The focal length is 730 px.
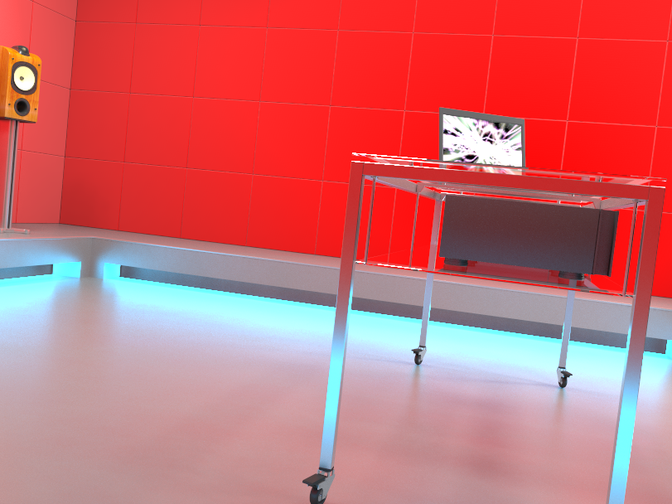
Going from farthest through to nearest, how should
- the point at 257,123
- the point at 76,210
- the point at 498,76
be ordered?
the point at 76,210 > the point at 257,123 > the point at 498,76

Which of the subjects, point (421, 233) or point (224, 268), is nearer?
point (224, 268)

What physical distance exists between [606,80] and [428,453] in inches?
132

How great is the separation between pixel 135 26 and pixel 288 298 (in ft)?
7.80

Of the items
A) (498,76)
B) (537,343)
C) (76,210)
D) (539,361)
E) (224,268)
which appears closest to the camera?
(539,361)

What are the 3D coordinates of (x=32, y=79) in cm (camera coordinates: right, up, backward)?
(-172, 98, -409)

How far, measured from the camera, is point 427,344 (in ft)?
11.2

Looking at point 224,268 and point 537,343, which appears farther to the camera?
point 224,268

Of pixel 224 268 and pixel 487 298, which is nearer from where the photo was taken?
pixel 487 298

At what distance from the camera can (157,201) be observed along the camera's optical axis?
522 centimetres

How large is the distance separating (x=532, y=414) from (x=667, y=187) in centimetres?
263

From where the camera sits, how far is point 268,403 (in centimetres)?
212

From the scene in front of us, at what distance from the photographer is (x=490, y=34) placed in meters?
4.64

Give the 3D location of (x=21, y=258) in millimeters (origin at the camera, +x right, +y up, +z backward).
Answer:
(-1668, -33, -3828)

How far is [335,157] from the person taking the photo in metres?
4.90

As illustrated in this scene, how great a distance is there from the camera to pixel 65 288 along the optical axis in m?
3.91

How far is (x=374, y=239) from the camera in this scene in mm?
4860

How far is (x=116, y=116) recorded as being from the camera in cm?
528

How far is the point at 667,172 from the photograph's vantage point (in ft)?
14.5

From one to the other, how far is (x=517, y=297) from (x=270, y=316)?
129 centimetres

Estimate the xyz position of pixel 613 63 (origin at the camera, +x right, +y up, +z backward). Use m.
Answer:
(1.66, 1.13, -4.48)

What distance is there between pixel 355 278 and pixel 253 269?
607 millimetres

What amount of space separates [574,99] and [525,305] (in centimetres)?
145
